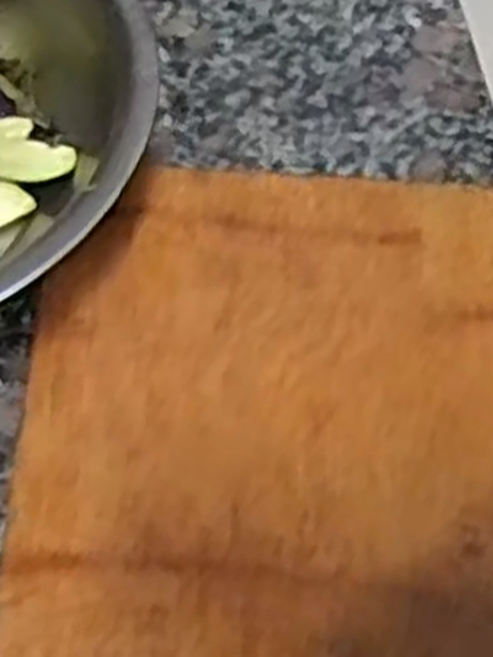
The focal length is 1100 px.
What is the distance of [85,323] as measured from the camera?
509 millimetres

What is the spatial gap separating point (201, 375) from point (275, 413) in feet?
0.122

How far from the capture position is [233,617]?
1.526 feet

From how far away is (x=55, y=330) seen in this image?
1.664 feet

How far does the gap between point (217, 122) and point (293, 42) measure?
0.227 feet

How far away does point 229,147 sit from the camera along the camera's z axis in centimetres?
57.7

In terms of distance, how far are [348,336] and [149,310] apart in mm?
93

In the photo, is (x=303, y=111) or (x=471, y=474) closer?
(x=471, y=474)

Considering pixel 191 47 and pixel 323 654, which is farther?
pixel 191 47

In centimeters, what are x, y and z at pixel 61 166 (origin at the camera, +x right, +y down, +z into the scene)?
(-9.1, -8.0, 53.6)

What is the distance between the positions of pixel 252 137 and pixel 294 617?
246 millimetres

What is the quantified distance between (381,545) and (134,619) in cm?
10.7

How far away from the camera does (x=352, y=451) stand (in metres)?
0.494

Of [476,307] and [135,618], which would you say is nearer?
[135,618]

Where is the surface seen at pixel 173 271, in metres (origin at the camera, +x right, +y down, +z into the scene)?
(-0.035, -0.027, 0.524)

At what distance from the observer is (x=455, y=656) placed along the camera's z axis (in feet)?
1.532

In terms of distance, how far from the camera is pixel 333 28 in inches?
24.02

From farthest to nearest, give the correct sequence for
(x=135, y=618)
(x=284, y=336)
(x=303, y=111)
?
(x=303, y=111) > (x=284, y=336) > (x=135, y=618)

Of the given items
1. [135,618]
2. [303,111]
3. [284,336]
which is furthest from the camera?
[303,111]

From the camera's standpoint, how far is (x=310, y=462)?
49.2 centimetres

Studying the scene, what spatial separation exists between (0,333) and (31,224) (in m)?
0.056

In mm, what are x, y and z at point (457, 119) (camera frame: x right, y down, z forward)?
(113, -112, 589)

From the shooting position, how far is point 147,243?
20.80 inches
